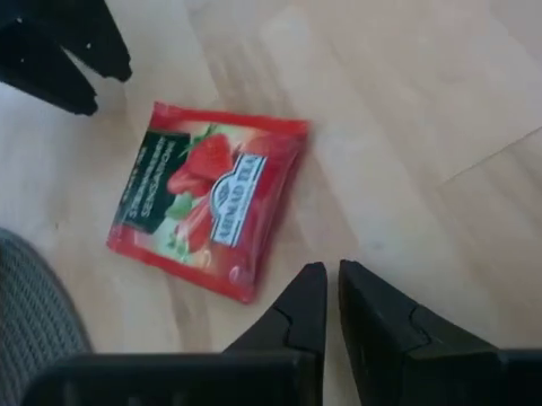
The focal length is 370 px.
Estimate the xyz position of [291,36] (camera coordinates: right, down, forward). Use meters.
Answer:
(0.009, -0.066, 0.146)

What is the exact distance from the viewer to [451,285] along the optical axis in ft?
0.302

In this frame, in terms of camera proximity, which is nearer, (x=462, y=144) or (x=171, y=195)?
(x=462, y=144)

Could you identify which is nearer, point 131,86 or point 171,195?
point 171,195

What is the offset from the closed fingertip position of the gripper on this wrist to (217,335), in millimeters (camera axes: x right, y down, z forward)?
(-35, 24, 12)

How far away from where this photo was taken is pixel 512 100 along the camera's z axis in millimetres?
98

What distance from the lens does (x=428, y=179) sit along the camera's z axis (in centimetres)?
10.3

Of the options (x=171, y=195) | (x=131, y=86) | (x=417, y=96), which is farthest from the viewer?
(x=131, y=86)

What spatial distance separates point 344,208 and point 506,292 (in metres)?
0.049

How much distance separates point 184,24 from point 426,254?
0.157 meters

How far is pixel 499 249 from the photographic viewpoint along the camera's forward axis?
3.50 inches

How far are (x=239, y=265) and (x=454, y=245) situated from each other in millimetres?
65

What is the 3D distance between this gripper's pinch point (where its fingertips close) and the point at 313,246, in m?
0.009

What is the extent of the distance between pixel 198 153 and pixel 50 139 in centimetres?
11.5

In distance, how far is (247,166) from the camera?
5.07 inches

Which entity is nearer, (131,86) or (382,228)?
(382,228)

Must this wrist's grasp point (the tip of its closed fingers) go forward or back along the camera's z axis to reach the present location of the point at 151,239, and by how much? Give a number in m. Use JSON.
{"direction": "forward", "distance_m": 0.034}

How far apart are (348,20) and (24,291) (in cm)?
18.5

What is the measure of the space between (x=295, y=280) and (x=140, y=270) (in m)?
0.081

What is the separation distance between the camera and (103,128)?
0.187 m

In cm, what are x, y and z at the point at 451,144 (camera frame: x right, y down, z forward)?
(5.2, -1.7, 10.3)

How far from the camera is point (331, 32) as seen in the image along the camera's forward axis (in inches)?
5.37

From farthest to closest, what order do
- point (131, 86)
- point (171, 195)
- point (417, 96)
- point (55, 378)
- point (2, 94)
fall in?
1. point (2, 94)
2. point (131, 86)
3. point (171, 195)
4. point (417, 96)
5. point (55, 378)

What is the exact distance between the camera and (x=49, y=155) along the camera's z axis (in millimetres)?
203

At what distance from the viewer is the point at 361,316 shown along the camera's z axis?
79 millimetres

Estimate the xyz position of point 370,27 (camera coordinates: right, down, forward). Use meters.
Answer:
(0.036, -0.063, 0.129)

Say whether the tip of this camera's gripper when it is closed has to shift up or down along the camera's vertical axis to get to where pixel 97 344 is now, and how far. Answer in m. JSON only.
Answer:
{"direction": "down", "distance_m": 0.035}
